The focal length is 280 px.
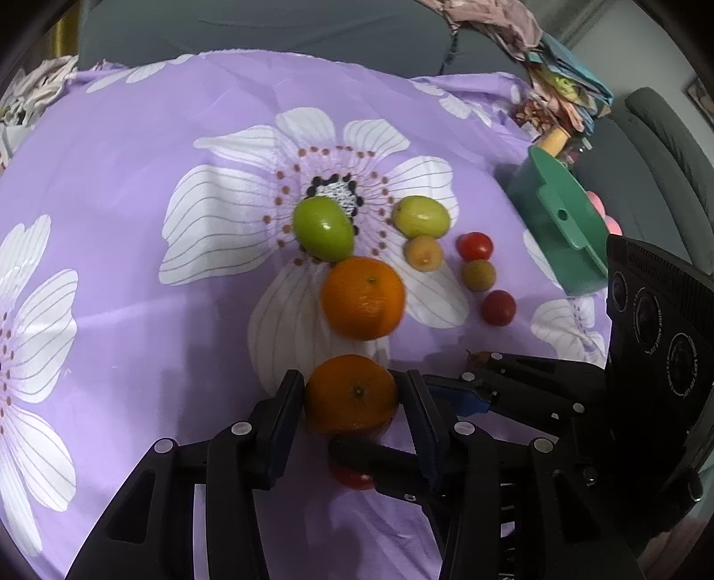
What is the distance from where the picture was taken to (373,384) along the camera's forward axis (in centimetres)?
10.4

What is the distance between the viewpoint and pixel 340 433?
3.85 inches

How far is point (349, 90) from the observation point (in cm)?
27.1

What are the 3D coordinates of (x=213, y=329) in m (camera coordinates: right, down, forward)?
(-0.062, 0.010, 0.108)

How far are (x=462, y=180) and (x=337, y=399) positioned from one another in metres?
0.232

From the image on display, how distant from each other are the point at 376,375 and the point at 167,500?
3.44 inches

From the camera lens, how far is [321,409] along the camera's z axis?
0.100m

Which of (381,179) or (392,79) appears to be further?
(392,79)

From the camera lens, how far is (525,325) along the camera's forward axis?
21.0 centimetres

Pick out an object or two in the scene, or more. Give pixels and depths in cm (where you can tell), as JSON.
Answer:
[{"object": "grey sofa", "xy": [312, 26]}, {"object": "purple flowered cloth", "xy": [133, 188], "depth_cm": 13.7}]

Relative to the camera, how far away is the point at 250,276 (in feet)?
0.442

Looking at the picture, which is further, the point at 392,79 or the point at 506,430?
the point at 392,79

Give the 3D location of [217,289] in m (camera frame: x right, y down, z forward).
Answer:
(-0.064, -0.008, 0.115)

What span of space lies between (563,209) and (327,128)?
0.225 metres

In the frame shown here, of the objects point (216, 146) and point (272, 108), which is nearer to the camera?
point (216, 146)

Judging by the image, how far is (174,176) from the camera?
132 mm

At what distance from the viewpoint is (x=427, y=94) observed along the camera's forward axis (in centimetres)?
37.3

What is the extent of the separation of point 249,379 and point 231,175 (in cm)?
12.4
